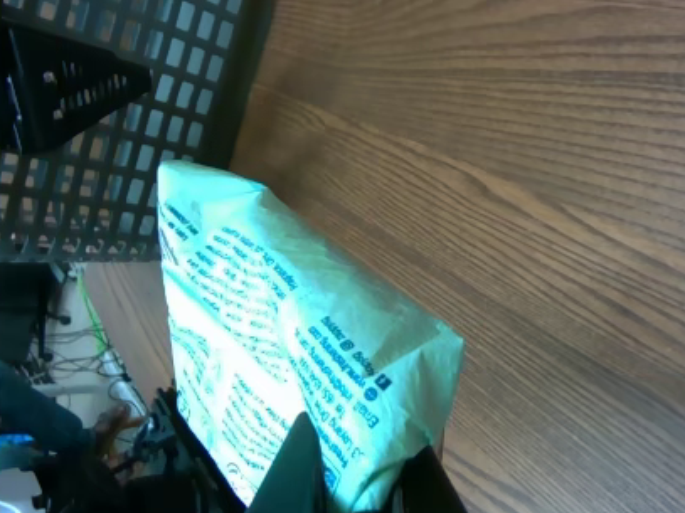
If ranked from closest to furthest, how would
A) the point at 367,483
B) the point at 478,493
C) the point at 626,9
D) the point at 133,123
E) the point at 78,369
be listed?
1. the point at 367,483
2. the point at 626,9
3. the point at 478,493
4. the point at 133,123
5. the point at 78,369

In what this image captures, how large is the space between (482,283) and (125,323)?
59.9 centimetres

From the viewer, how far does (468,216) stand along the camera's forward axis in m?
0.371

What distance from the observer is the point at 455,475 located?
35.4cm

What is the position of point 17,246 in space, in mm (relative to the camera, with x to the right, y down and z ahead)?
(-297, -10, 515)

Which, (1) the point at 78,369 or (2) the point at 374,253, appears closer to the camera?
(2) the point at 374,253

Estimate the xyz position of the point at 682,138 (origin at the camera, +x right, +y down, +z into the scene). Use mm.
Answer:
(179, -62, 274)

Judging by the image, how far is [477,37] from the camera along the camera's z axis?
384 millimetres

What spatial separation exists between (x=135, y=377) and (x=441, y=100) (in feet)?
1.845

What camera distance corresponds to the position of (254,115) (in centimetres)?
59.9

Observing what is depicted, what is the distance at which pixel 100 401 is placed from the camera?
108.08 inches

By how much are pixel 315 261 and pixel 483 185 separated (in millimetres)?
288

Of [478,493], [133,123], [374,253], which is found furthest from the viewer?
[133,123]

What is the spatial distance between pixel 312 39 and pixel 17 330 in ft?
11.884

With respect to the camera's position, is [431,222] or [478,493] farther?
[431,222]

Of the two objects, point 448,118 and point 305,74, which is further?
point 305,74

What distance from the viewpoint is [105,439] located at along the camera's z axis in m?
2.169

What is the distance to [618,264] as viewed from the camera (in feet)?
0.955

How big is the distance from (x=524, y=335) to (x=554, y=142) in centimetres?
12.1

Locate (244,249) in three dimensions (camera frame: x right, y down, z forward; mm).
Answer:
(-19, -1, 106)

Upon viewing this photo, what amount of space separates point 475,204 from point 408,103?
0.365ft

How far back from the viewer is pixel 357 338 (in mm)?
84

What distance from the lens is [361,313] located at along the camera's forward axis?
88 mm
